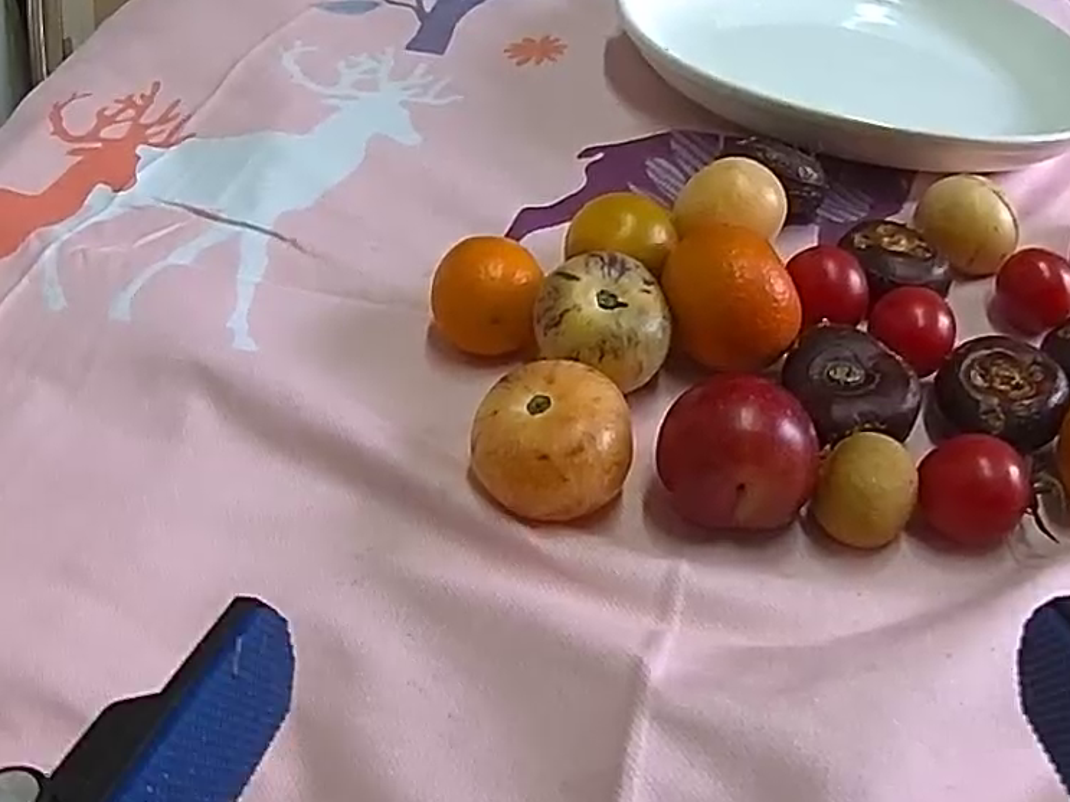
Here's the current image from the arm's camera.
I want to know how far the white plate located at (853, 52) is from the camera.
~45.3 cm

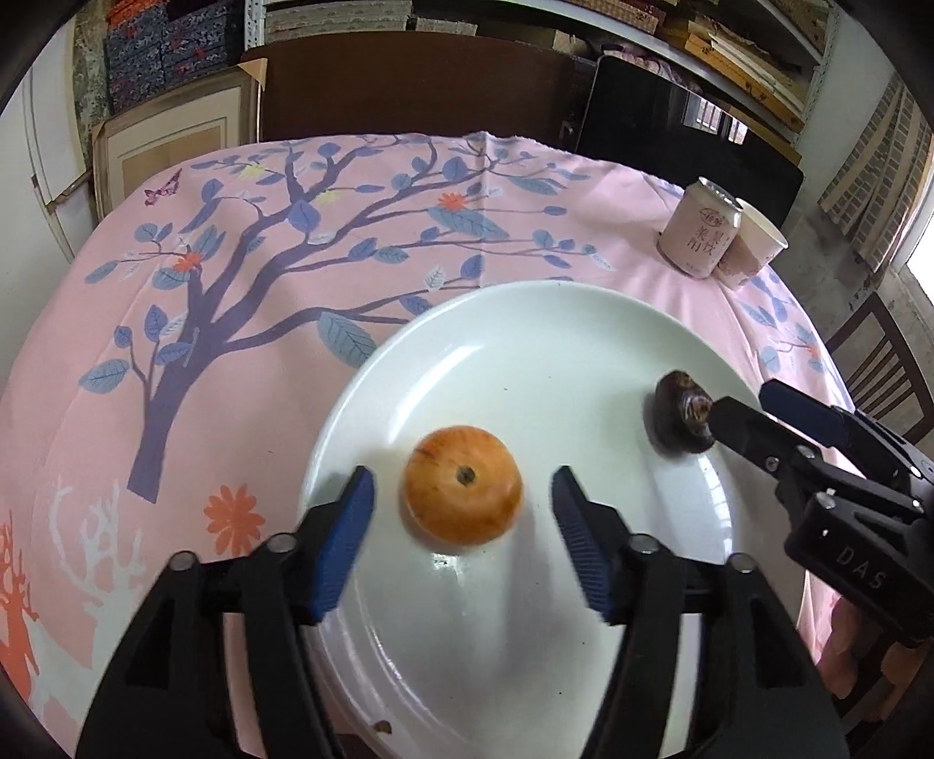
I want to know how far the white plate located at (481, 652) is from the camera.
~10.9 cm

